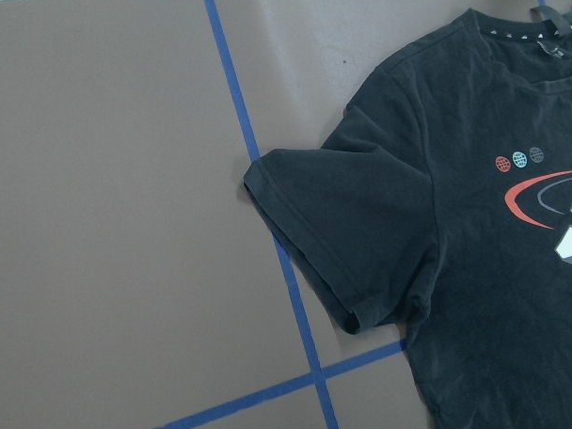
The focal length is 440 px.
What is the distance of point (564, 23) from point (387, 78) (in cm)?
23.9

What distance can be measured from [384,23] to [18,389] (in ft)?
1.591

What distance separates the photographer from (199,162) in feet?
1.320

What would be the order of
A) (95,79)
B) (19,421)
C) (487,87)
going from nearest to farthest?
(19,421), (95,79), (487,87)

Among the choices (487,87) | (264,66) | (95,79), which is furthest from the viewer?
(487,87)

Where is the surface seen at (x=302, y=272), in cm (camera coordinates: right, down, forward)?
(1.5, 5.3, 39.8)

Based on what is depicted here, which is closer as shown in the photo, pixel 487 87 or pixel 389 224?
pixel 389 224

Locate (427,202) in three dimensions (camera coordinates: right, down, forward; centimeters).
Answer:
(13.9, -1.2, 43.0)

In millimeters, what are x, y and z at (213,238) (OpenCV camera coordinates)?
(-65, 21, 389)

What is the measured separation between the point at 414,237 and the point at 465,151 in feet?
0.371

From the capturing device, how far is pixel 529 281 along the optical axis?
43.8 cm

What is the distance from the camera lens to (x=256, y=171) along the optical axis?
0.398 meters

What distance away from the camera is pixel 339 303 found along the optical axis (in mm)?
398

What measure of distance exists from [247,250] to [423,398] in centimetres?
20.8

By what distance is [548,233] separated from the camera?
0.456 m

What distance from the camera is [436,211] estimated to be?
16.91 inches

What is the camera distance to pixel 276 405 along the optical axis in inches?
14.50

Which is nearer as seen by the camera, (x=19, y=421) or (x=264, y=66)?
(x=19, y=421)

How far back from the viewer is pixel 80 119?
1.279 feet

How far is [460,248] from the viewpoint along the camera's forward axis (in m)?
0.428

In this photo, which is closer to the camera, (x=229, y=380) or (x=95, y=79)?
(x=229, y=380)

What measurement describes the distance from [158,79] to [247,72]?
8.5cm

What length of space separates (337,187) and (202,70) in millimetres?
172
